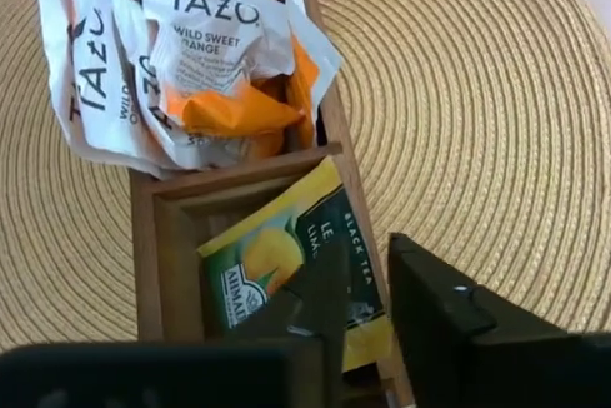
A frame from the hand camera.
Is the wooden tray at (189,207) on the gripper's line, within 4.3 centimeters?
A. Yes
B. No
B.
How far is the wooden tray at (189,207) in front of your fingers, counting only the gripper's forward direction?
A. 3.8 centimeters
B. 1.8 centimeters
A.
